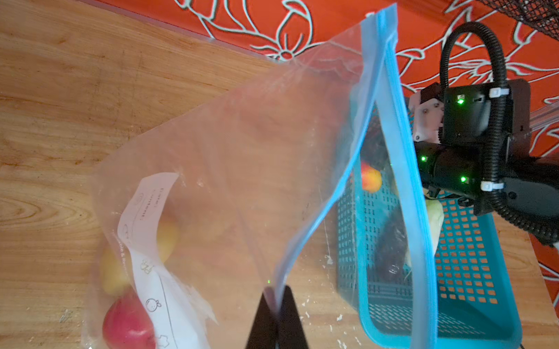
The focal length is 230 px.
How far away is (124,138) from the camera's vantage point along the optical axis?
0.344m

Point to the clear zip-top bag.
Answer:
(242, 146)

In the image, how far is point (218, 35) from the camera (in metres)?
0.473

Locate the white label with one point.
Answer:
(152, 254)

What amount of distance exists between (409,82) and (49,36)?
713mm

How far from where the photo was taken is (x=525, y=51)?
0.482 meters

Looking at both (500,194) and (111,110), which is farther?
(111,110)

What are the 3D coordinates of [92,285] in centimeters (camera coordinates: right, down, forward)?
(-22.6, 12.5, 28.1)

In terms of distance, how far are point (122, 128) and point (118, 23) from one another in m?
0.198

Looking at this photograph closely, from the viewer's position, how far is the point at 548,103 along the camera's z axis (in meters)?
0.616

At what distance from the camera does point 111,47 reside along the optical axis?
38.1 centimetres

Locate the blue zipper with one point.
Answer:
[401,167]

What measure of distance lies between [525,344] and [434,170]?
1.452 feet

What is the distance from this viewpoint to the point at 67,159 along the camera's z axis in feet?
1.019

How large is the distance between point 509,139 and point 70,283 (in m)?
0.504

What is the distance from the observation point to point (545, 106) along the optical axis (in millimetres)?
622

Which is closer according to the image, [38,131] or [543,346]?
[38,131]

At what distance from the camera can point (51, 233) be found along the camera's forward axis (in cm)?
28.2

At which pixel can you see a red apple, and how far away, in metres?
[127,329], 0.242 metres

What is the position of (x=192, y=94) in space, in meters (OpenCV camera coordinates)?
(-0.154, -0.132, 0.404)

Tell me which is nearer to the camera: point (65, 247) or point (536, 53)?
point (65, 247)
